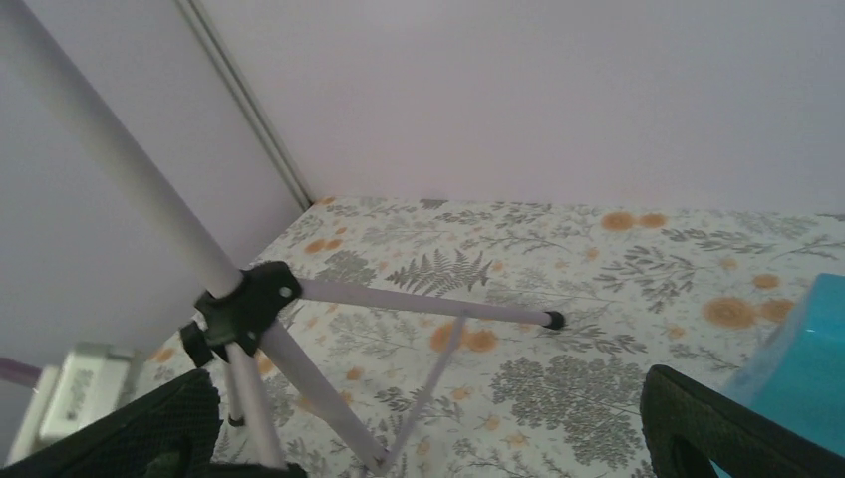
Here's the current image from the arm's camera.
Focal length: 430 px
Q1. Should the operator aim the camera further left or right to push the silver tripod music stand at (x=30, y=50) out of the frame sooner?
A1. right

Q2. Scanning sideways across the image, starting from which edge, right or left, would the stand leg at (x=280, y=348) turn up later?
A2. right

